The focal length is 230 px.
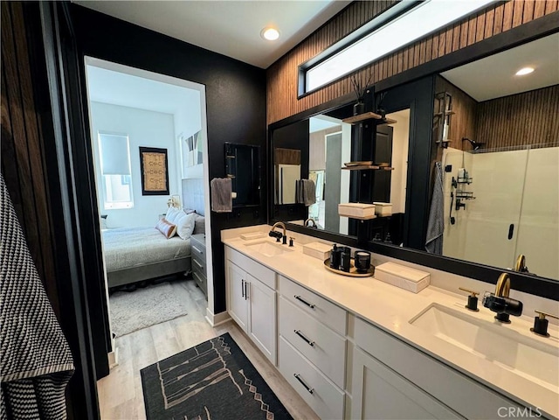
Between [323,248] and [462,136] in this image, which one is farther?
[323,248]

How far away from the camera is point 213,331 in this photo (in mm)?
2303

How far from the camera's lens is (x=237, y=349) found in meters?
2.04

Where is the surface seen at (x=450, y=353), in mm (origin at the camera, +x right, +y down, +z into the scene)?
(597, 499, 797)

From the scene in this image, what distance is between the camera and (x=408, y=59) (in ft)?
4.42

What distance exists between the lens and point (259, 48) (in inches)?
81.7

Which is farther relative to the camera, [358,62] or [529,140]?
[358,62]

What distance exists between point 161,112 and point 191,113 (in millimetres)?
1503

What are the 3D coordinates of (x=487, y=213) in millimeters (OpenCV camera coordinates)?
(1091, 21, 1194)

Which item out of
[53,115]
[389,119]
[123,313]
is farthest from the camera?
[123,313]

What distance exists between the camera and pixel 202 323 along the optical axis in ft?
7.97

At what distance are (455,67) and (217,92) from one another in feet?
6.09

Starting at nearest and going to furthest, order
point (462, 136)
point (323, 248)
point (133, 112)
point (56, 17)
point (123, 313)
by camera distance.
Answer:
point (56, 17) < point (462, 136) < point (323, 248) < point (123, 313) < point (133, 112)

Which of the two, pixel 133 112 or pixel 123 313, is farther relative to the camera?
pixel 133 112

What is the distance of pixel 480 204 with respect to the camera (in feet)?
3.99

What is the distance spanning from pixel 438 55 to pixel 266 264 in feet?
5.27

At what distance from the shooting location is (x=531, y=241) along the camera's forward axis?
3.51 ft

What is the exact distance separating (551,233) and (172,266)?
3689mm

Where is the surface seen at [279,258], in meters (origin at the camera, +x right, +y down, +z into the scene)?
(0.00, 0.39, 1.81)

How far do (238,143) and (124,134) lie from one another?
3700 millimetres

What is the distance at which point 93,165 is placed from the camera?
1735mm

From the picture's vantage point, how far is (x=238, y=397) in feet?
5.18

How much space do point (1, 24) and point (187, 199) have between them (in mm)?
4049
